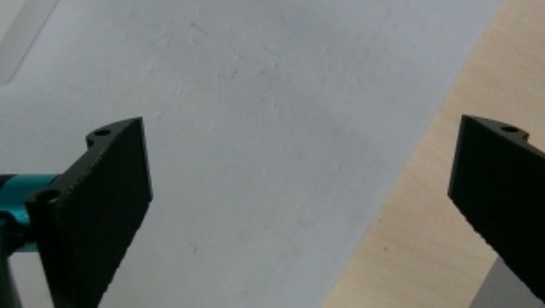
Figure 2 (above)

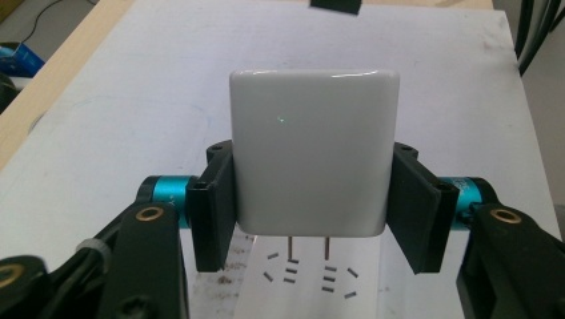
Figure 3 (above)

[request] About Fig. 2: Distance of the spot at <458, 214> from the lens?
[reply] ~30.5 cm
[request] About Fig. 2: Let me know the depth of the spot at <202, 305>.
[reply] ~27.6 cm
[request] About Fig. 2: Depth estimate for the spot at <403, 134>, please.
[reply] ~28.2 cm
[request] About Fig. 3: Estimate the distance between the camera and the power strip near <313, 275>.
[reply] ~19.0 cm
